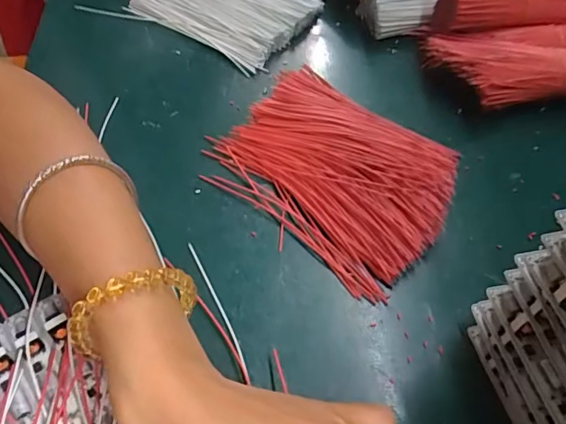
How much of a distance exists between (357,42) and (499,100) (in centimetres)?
13.7

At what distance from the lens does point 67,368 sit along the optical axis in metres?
0.239

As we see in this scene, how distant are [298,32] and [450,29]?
12.8 cm

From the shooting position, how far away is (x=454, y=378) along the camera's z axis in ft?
0.856

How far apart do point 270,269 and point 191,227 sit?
5.7 cm

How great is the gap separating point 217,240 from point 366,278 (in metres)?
0.094

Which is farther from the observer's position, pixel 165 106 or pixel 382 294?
pixel 165 106

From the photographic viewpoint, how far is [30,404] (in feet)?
0.755

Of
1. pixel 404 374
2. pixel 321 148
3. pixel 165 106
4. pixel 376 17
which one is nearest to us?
pixel 404 374

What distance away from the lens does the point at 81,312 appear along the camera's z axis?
19.8 cm

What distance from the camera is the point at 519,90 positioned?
0.372 meters

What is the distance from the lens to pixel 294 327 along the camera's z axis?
0.269 metres

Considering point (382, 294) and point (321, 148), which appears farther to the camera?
point (321, 148)

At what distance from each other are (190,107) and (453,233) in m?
0.210

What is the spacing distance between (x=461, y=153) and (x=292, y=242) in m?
0.151

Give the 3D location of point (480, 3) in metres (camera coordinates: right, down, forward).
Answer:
(0.161, -0.170, 0.393)

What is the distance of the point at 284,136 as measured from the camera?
333 millimetres

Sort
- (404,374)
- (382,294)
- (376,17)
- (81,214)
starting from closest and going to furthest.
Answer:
(81,214), (404,374), (382,294), (376,17)

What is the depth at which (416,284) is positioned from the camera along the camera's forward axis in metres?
0.293

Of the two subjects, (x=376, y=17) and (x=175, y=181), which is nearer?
(x=175, y=181)

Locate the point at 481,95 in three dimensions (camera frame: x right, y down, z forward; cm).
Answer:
(14.8, -8.7, 36.2)

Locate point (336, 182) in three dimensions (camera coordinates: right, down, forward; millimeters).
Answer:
(35, -19, 310)

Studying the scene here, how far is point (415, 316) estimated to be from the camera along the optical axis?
0.919 ft
